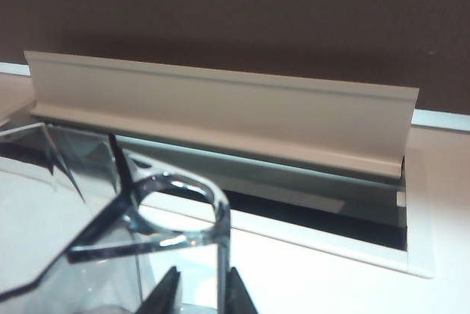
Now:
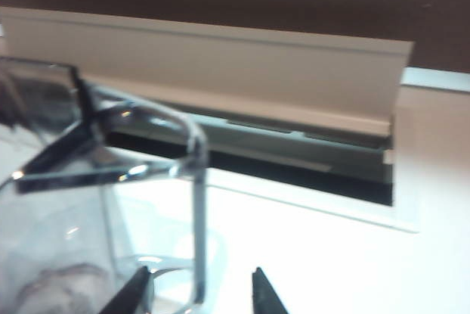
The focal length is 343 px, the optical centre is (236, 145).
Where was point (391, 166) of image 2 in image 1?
[403, 208]
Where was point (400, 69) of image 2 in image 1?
[410, 114]
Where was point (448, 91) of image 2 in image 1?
[456, 131]
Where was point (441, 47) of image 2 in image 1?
[447, 91]
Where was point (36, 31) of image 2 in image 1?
[61, 74]
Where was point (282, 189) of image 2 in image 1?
[298, 232]
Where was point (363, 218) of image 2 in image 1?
[378, 262]
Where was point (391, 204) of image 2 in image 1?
[404, 248]
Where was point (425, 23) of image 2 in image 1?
[431, 69]
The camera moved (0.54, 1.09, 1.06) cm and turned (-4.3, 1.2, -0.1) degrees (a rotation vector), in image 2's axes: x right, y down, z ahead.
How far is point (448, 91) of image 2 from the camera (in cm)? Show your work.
In image 1: (456, 131)
Lens distortion: small
Without the rotation = (456, 131) rotated by (4.3, -1.2, 0.1) degrees = (447, 106)
Parallax in y = 106 − 91 = 15 px
Pixels from centre = 106 − 145 = -39 px
Depth = (focal length × move down − pixels from centre × move ahead) ÷ parallax = (343 × 1.09 − (-39) × 1.06) ÷ 15 = (373.87 − (-41.34)) ÷ 15 = 415.21 ÷ 15 = 27.7 cm
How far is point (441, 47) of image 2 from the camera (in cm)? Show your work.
In image 1: (447, 91)
Lens distortion: small
Without the rotation = (447, 91) rotated by (4.3, -1.2, 0.1) degrees = (440, 65)
Parallax in y = 65 − 47 = 18 px
Pixels from centre = 65 − 145 = -80 px
Depth = (focal length × move down − pixels from centre × move ahead) ÷ parallax = (343 × 1.09 − (-80) × 1.06) ÷ 18 = (373.87 − (-84.8)) ÷ 18 = 458.67 ÷ 18 = 25.5 cm
